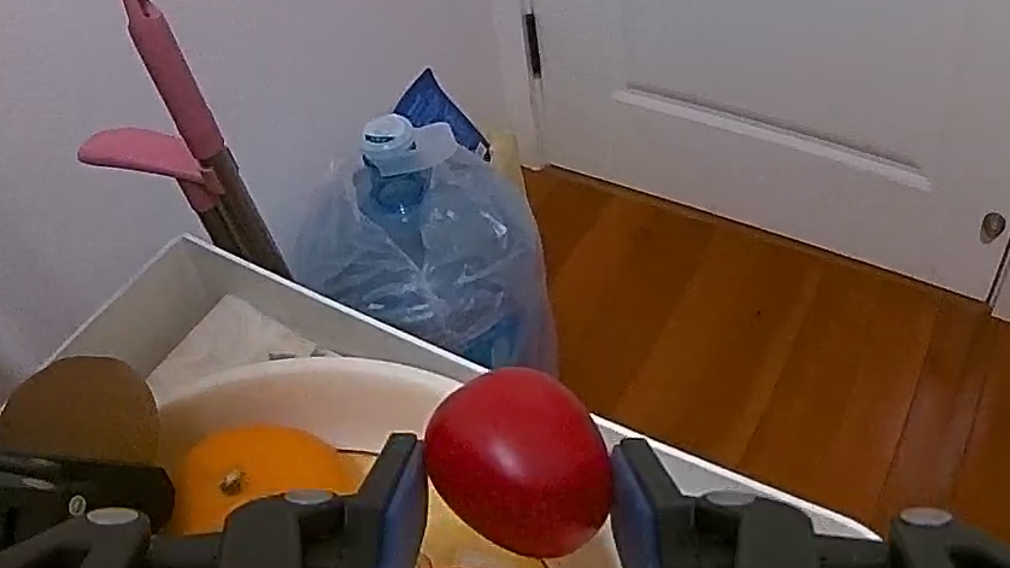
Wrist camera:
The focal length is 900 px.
the red fruit located at x=516, y=460_width (cm):
3.1
